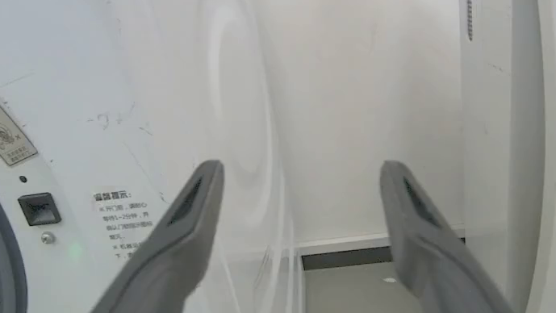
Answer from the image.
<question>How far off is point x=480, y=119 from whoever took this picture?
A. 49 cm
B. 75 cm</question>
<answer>A</answer>
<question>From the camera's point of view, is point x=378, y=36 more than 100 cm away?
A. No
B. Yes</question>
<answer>A</answer>
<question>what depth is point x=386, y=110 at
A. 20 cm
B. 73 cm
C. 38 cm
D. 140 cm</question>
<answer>B</answer>
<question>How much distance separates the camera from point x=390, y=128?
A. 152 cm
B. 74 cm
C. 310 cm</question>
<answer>B</answer>
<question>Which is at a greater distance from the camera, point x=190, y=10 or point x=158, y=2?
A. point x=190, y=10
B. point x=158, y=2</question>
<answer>A</answer>
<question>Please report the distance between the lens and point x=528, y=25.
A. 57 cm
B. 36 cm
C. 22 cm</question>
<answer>B</answer>
